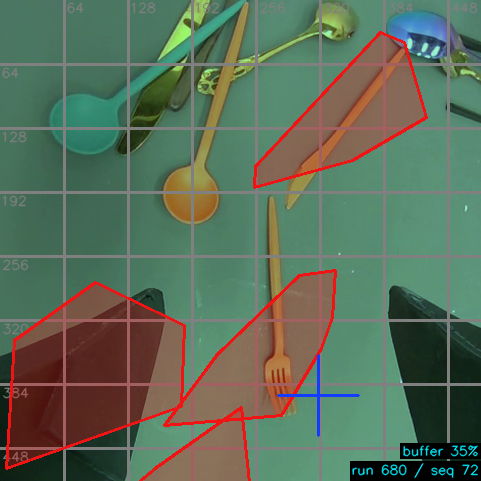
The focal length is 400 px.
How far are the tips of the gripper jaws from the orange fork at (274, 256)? My estimate: 18.1 cm.
